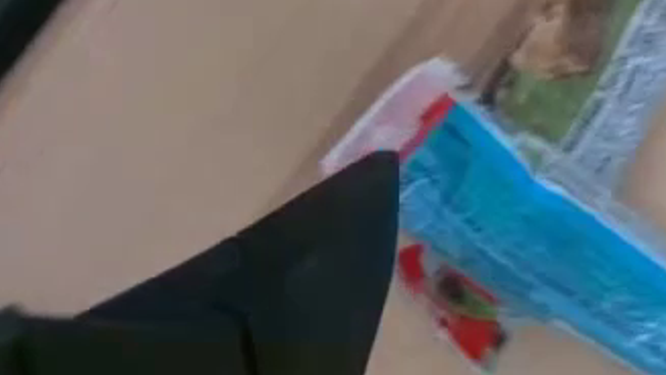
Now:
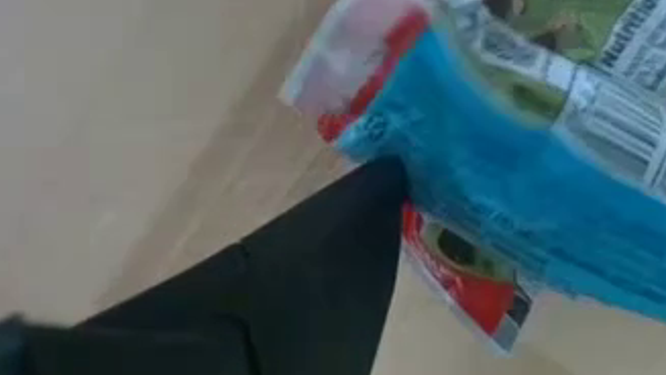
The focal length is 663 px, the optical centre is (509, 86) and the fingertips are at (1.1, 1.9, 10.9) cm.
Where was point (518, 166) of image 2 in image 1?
[512, 201]
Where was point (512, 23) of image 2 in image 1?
[501, 115]
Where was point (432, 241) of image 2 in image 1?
[433, 286]
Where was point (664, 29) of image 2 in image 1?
[606, 128]
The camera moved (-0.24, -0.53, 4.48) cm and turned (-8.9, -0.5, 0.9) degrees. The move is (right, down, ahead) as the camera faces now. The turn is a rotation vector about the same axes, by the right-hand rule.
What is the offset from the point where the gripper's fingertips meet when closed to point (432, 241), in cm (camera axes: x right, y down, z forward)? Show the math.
Match in image 1: (433, 286)
Lens distortion: small
Without the rotation = (433, 286) rotated by (8.9, 0.5, -0.9) degrees = (444, 179)
Disparity in y = 179 - 241 = -62 px
Pixels from centre = 179 - 86 = 93 px
Depth = (focal length · move down - pixels from centre · move ahead) / disparity = (663 · (-0.53) - 93 · 4.48) / (-62) = (-351.39 - 416.64) / (-62) = -768.03 / (-62) = 12.4 cm
Right of the camera = (x - centre x) · depth / focal length = (432 - 509) · 12.4 / 663 = -1.4 cm
Down from the camera = (y - centre y) · depth / focal length = (241 - 86) · 12.4 / 663 = 2.9 cm
From the fingertips = (right, down, depth) - fingertips = (-1.4, 2.9, 12.4) - (1.1, 1.9, 10.9) = (-2.5, 1.0, 1.5) cm
Between the fingers? maybe
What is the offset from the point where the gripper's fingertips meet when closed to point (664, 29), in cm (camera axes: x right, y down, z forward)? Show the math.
Match in image 1: (606, 128)
Lens distortion: small
Without the rotation = (606, 128) rotated by (8.9, 0.5, -0.9) degrees = (612, 23)
Disparity in x = 612 - 664 = -52 px
Pixels from centre = 612 - 509 = 103 px
Depth = (focal length · move right - pixels from centre · move ahead) / disparity = (663 · (-0.24) - 103 · 4.48) / (-52) = (-159.12 - 461.44) / (-52) = -620.56 / (-52) = 11.9 cm
Right of the camera = (x - centre x) · depth / focal length = (664 - 509) · 11.9 / 663 = 2.8 cm
Down from the camera = (y - centre y) · depth / focal length = (29 - 86) · 11.9 / 663 = -1.0 cm
From the fingertips = (right, down, depth) - fingertips = (2.8, -1.0, 11.9) - (1.1, 1.9, 10.9) = (1.7, -2.9, 1.0) cm
Between the fingers? no
